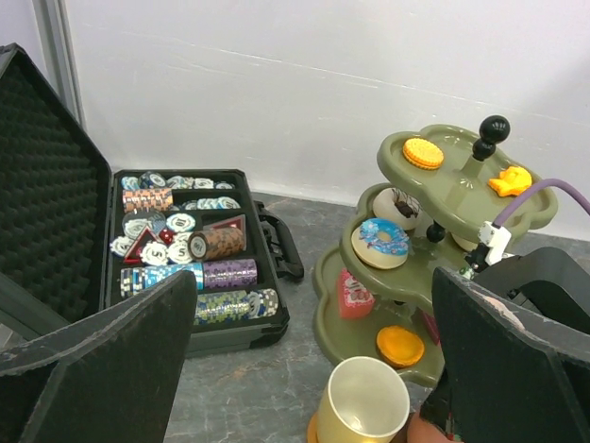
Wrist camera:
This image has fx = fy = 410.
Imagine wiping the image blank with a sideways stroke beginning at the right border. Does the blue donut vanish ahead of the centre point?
Yes.

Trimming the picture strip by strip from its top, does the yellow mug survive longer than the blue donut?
Yes.

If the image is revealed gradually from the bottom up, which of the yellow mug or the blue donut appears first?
The yellow mug.

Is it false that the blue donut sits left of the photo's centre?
Yes.

